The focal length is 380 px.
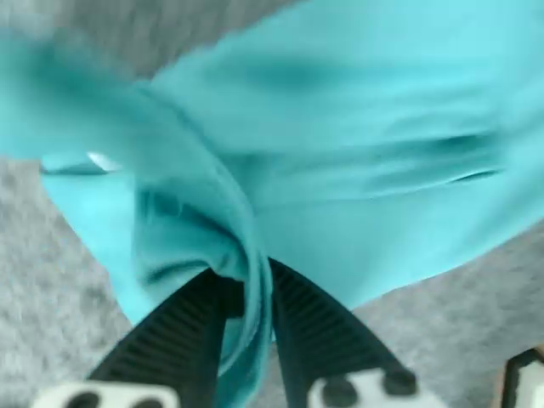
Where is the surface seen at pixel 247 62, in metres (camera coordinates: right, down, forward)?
(-0.008, -0.052, 0.141)

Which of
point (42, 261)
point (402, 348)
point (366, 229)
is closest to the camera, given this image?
point (366, 229)

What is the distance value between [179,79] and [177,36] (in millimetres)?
25

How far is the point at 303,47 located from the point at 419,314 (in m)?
0.155

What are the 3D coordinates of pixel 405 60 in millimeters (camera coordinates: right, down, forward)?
(49, -52, 140)

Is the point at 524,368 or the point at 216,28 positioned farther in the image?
the point at 524,368

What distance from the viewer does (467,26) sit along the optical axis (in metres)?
0.135

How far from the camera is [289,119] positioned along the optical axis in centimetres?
14.8

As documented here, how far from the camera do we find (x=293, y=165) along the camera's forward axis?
0.155 m

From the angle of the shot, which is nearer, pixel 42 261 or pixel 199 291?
pixel 199 291

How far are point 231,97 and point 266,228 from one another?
0.056 m

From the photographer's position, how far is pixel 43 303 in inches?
8.07

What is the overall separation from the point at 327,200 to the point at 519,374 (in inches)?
6.72

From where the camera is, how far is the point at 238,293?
11.9 cm

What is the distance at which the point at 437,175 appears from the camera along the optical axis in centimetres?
15.6

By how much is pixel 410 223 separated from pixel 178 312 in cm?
10.6

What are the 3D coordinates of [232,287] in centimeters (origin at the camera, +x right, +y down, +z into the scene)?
(-1.2, 2.6, 11.8)

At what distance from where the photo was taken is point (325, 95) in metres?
0.145

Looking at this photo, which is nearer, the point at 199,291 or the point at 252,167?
the point at 199,291

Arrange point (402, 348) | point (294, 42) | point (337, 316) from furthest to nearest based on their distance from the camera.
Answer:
point (402, 348)
point (294, 42)
point (337, 316)

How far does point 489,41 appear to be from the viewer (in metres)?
0.138

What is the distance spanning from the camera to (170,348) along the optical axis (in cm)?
9.1

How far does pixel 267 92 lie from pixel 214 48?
0.025m
